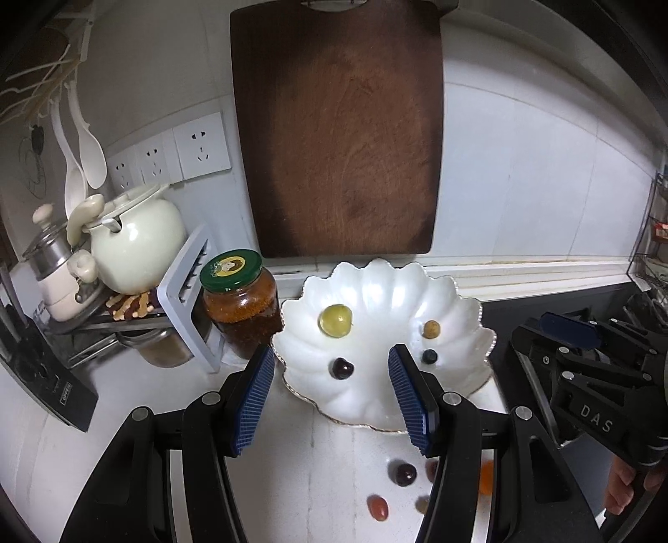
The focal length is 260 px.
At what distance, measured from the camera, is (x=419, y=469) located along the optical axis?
21.9 cm

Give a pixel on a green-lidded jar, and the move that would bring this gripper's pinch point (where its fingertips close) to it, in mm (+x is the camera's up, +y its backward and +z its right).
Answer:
[240,301], offset (14, -159, -106)

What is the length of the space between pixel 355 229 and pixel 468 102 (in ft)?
0.862

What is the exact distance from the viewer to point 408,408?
0.085 metres

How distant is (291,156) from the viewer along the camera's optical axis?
29.9cm

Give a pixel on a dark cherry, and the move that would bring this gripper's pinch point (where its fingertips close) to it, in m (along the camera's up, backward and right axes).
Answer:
[341, 369], offset (-0.072, -0.179, 0.014)

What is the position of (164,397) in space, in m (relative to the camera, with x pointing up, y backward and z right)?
(-0.175, -0.305, -0.255)

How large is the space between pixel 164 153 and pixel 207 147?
0.080 meters

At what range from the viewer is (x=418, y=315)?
1.281ft

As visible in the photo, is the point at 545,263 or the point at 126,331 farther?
the point at 545,263

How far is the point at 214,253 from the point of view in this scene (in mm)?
390

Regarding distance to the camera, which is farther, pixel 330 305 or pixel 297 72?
pixel 330 305

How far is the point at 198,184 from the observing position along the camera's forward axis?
34.3cm

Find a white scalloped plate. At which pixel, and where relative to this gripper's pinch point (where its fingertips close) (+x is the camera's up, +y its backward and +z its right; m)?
(455, 305), offset (0.002, -0.223, 0.188)

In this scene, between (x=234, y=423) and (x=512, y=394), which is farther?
(x=512, y=394)

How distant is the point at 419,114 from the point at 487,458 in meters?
0.426

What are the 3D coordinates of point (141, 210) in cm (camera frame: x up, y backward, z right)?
(9.2, -24.8, -23.8)

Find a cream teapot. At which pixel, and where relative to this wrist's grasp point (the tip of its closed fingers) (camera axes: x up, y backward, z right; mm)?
[134,242], offset (85, -117, -244)

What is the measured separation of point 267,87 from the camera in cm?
24.0

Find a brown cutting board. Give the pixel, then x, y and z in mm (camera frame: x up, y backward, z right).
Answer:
(338, 138), at (181, -284, 10)

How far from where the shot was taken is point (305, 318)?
0.365 meters

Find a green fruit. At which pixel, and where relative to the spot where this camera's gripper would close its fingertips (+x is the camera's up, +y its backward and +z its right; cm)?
(335, 320), offset (-1.7, -22.2, 0.7)

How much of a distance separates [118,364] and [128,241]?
28.0 cm
